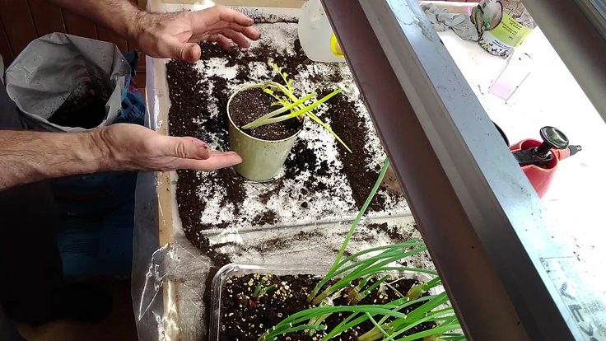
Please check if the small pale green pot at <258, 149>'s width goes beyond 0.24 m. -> No
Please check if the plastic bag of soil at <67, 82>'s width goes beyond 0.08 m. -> Yes
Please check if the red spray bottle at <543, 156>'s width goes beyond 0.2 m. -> No
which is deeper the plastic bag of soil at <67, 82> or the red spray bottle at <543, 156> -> The more distant is the plastic bag of soil.
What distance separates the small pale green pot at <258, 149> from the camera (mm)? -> About 771 mm.
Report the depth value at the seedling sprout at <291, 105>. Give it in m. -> 0.750 m, roughly.
